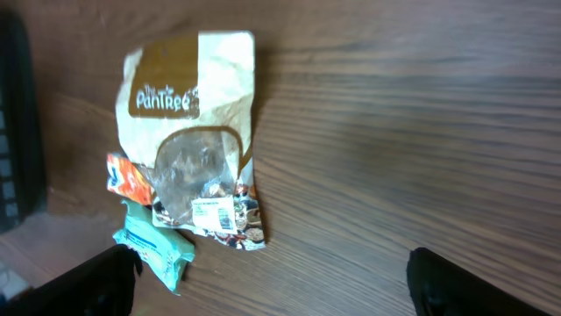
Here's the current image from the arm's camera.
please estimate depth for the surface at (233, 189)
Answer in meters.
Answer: Approximately 0.289 meters.
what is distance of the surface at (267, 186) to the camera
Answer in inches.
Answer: Approximately 11.5 inches.
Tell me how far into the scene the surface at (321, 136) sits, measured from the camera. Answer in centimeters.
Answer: Approximately 25.8 centimeters.
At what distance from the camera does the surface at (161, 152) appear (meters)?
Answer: Approximately 0.254 meters.
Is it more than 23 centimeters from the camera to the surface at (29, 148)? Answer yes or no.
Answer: Yes.
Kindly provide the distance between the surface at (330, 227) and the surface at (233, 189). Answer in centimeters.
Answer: Approximately 10.2 centimeters.
